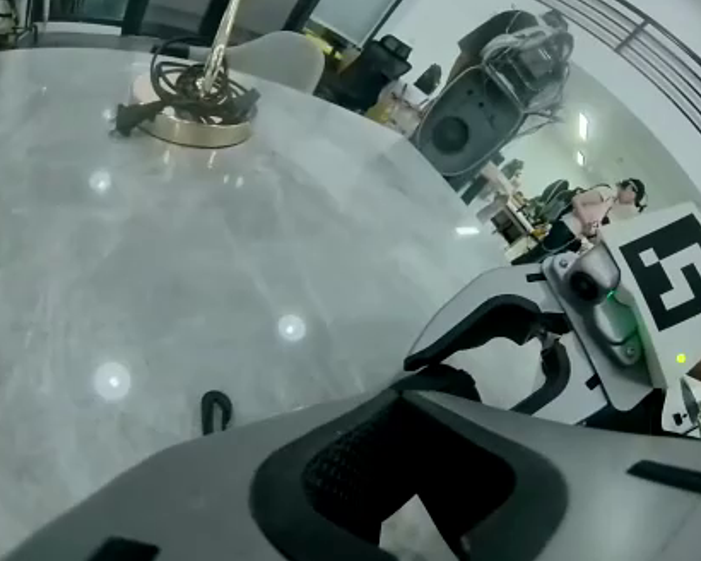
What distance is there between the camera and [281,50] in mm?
601

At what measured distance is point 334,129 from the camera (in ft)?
1.38

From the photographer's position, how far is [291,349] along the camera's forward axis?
174 millimetres

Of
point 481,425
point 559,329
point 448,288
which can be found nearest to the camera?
point 481,425

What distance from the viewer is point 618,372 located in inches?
3.64

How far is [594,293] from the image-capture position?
0.338ft

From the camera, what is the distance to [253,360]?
158 mm

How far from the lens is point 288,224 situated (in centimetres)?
23.6

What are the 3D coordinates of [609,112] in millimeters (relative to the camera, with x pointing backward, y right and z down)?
(-1785, 3039, -2039)

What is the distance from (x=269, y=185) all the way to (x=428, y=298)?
0.21 meters

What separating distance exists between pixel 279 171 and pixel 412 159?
0.41 m

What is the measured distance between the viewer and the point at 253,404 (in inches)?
5.63

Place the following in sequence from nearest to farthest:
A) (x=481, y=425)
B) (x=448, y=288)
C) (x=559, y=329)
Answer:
(x=481, y=425), (x=559, y=329), (x=448, y=288)

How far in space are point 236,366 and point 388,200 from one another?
30.2 centimetres

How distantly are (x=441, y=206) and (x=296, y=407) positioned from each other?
459 millimetres

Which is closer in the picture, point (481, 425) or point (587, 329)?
point (481, 425)

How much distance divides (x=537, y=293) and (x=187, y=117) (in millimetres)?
325

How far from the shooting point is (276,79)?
626 mm

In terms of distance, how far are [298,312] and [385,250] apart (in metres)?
0.14

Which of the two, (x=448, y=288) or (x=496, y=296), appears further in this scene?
(x=448, y=288)

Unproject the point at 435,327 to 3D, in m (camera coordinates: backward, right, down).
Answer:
(-0.160, 0.054, 0.031)

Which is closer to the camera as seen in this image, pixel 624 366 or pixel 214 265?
pixel 624 366

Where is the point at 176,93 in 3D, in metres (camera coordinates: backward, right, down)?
(-0.194, -0.172, -0.172)
